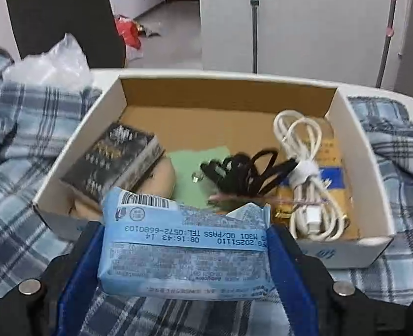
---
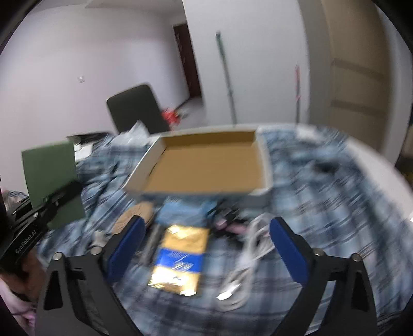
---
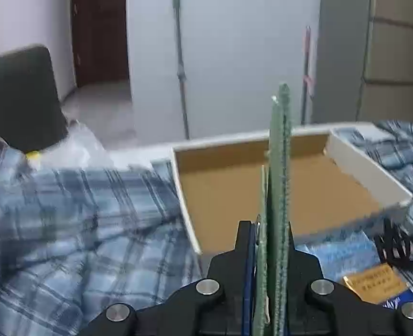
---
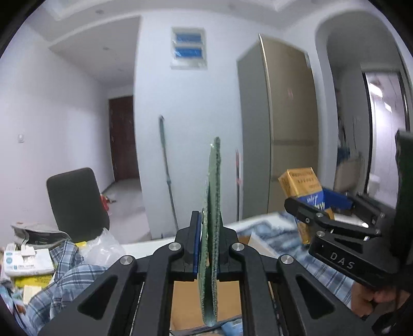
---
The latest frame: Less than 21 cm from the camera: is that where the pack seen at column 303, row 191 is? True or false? True
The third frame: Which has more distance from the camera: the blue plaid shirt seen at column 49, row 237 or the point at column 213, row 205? point at column 213, row 205
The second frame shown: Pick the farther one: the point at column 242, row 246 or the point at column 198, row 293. point at column 242, row 246
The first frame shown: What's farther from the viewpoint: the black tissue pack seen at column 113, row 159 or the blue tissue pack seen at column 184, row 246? black tissue pack
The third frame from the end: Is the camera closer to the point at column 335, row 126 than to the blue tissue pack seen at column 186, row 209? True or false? False
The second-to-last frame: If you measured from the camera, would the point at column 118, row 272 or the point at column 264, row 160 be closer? point at column 118, row 272
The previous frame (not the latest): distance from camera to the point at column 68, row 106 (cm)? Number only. 324.5
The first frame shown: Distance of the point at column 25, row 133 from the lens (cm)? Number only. 27.0
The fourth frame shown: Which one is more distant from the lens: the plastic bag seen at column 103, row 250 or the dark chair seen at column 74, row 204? dark chair
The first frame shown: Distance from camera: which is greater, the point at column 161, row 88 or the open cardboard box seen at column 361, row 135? point at column 161, row 88
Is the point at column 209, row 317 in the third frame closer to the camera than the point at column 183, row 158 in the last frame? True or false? True
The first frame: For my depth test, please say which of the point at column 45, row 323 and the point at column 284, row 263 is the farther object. point at column 284, row 263
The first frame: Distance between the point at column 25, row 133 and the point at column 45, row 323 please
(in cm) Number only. 26.4
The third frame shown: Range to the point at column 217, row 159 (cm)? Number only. 39.9
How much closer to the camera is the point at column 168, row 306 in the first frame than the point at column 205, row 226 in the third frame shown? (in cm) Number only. 13.6
